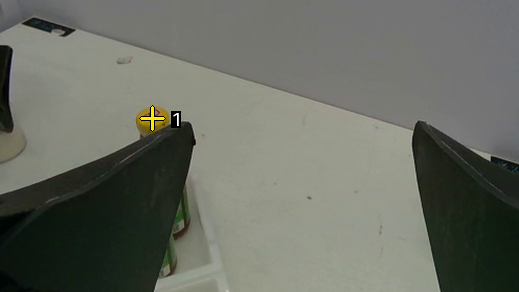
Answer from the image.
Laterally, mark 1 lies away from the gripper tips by 0.17 m to the left.
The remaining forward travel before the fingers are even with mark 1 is 0.16 m.
